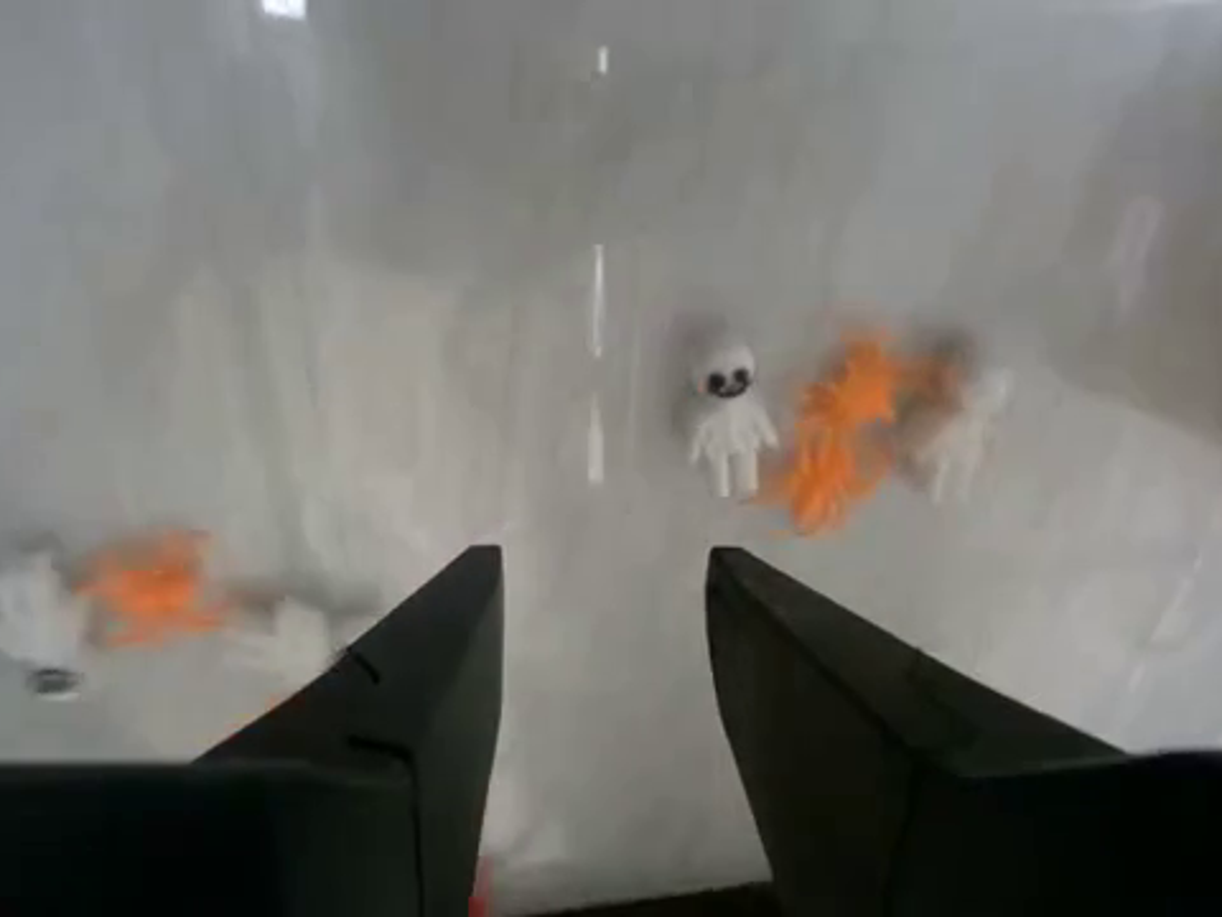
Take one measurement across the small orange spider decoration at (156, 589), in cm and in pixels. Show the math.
Actual size ≈ 2.3 cm
Opposite edges: (101, 604), (205, 577)
Size in pixels = √((205 - 101)² + (604 - 577)²) = 107 px
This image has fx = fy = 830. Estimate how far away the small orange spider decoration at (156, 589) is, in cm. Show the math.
Depth = focal length · actual size / size in pixels = 830 · 2.3 / 107 = 17.8 cm
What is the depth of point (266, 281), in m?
0.15
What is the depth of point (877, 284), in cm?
16.5
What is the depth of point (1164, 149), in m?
0.16
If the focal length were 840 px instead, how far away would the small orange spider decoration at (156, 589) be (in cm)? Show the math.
Depth = focal length · actual size / size in pixels = 840 · 2.3 / 107 = 18.1 cm
